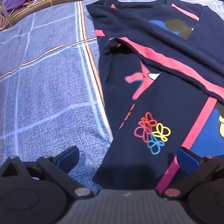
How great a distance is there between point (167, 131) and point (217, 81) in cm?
13.2

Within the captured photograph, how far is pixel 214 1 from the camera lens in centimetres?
35.5

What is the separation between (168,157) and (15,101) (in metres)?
0.292

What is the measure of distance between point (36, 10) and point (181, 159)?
935 mm

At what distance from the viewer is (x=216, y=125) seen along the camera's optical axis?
0.615ft

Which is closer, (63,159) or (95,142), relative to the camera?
(63,159)

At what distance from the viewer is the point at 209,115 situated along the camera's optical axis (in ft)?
0.643

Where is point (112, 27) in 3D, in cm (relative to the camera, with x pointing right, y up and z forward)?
(-0.2, 19.5, 31.4)

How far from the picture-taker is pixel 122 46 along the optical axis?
0.277m

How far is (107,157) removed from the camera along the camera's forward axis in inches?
7.50

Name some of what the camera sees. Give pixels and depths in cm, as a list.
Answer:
- blue checked bedspread [29,93]: 26.7 cm

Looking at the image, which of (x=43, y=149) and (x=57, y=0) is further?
(x=57, y=0)

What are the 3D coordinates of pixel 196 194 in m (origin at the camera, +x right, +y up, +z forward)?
(0.036, -0.037, 0.053)

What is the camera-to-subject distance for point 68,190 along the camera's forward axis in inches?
2.48

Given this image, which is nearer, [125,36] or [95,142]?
[95,142]

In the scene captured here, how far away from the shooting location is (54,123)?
0.746ft

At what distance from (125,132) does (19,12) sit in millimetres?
900

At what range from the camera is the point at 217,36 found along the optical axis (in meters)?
0.264
